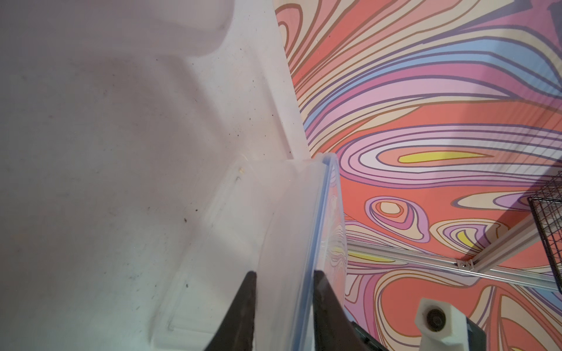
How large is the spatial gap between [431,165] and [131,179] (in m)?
0.493

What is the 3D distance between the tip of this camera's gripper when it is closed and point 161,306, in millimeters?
78

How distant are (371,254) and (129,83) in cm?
84.8

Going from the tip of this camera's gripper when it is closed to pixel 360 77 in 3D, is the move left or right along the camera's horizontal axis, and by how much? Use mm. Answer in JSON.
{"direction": "right", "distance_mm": 123}

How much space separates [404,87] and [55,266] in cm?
39.4

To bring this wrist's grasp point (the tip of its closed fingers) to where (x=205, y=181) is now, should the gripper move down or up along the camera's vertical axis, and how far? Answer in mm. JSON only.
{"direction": "up", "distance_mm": 45}

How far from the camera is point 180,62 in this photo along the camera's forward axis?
0.396 ft

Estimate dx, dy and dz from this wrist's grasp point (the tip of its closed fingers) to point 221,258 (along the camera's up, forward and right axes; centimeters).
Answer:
(-1.6, 6.7, -5.1)

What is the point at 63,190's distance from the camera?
0.249ft

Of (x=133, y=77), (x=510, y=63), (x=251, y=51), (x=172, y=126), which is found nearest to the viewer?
(x=133, y=77)

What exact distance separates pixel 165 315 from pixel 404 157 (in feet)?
1.476

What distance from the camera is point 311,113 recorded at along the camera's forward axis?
1.253 feet

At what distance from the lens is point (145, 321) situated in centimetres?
10.7

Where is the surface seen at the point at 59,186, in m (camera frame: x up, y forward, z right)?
(-0.005, 0.075, -0.085)

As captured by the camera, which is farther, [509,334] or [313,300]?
[509,334]

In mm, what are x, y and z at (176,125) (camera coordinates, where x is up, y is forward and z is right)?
(27, 120, -64)

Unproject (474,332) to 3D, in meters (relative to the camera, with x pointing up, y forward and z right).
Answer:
(-0.143, 0.186, 0.183)

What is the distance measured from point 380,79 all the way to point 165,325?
366mm

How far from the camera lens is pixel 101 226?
0.287 ft

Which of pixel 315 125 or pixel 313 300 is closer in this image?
pixel 313 300

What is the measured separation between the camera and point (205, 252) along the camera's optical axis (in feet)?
0.480

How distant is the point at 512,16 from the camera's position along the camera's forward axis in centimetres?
21.9

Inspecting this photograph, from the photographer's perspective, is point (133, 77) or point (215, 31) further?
point (215, 31)

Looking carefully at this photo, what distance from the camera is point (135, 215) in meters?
0.100

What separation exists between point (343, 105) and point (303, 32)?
0.131 metres

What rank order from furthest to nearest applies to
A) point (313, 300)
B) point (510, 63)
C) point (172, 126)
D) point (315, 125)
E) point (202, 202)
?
point (315, 125) > point (510, 63) > point (202, 202) > point (172, 126) > point (313, 300)

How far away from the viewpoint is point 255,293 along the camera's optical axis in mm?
78
